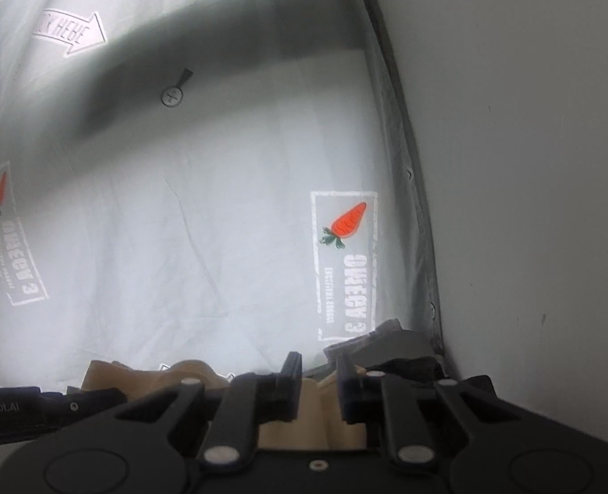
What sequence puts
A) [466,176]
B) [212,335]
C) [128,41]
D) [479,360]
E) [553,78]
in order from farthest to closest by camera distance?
[212,335] > [128,41] > [479,360] > [466,176] > [553,78]

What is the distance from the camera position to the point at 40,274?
386mm

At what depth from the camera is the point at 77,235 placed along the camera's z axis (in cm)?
38.0

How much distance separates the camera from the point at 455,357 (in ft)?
1.163

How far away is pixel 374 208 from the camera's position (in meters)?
0.409

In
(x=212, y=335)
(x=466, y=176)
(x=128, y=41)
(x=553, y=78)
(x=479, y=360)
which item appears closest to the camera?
(x=553, y=78)

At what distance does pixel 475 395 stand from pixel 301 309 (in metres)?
0.376

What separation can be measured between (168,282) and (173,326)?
0.221 feet

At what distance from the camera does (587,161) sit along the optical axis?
10.2cm

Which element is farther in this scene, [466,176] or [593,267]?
[466,176]

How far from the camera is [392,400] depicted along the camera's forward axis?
0.075m

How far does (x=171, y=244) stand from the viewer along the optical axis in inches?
15.63

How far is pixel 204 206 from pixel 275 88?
0.161 metres

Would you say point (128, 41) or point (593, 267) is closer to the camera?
point (593, 267)

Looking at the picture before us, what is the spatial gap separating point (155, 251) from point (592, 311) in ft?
1.427

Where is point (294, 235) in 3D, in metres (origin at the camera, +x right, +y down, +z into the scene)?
(-0.012, -0.014, 0.408)

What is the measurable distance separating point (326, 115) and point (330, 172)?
69mm

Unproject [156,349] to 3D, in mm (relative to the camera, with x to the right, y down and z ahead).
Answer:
(-219, 146, 443)

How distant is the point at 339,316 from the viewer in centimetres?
45.6

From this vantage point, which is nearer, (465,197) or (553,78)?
(553,78)

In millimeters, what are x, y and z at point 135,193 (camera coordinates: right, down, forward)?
(-210, -70, 375)

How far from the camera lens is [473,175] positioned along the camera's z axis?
0.224m

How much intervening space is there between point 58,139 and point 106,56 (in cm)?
12.3
